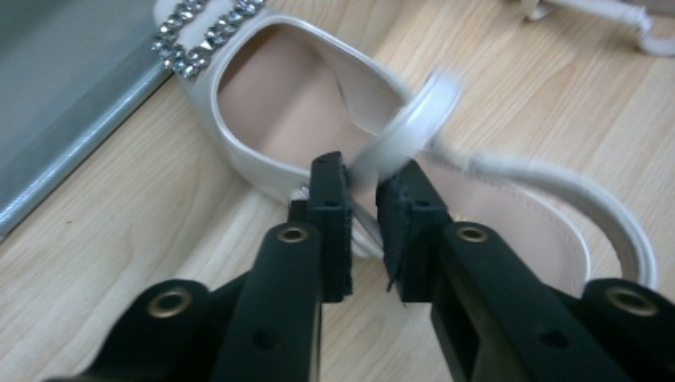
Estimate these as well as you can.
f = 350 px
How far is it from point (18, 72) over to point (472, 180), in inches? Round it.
The distance from point (18, 72) to point (472, 180) is 11 in.
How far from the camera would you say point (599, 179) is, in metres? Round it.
Point (599, 179) sits 0.19 m from the camera.
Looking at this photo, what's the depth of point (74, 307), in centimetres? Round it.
Along the camera's viewing axis, point (74, 307) is 17 cm out.
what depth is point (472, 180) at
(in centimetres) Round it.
The depth of point (472, 180) is 19 cm.
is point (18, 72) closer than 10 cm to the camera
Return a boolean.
False
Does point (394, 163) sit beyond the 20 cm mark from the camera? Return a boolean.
False
